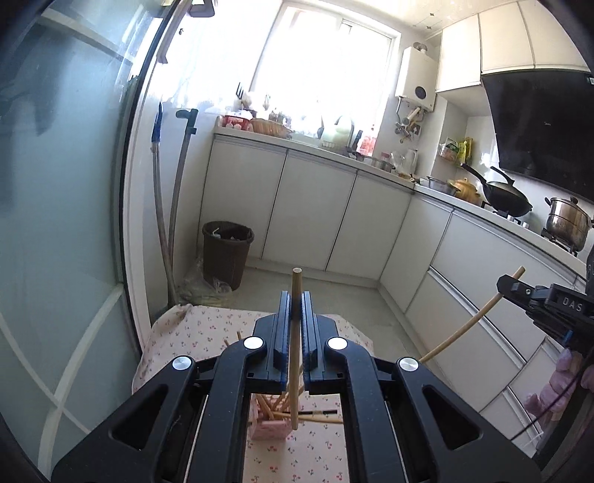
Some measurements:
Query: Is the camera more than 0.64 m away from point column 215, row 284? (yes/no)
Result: Yes
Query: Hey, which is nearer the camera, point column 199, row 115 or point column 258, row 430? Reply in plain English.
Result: Of point column 199, row 115 and point column 258, row 430, the camera is closer to point column 258, row 430.
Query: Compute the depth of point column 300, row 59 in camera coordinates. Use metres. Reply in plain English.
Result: By my estimate, point column 300, row 59 is 1.452 m from the camera.
